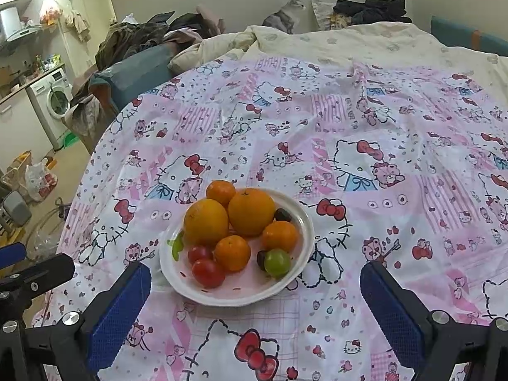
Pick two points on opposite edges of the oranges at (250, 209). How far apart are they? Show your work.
True size: about 6.5 cm
Endpoints: (233, 229), (266, 192)
Size in the image = sqrt((266 - 233)^2 + (229 - 192)^2) = 50 px
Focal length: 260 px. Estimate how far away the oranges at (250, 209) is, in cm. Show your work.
Distance from the camera = focal length * true size / size in the image = 260 * 6.5 / 50 = 33.8 cm
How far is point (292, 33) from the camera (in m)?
1.249
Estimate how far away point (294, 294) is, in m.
0.267
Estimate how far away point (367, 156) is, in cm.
40.4
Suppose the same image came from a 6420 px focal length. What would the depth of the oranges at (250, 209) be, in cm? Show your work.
Distance from the camera = focal length * true size / size in the image = 6420 * 6.5 / 50 = 834.6 cm
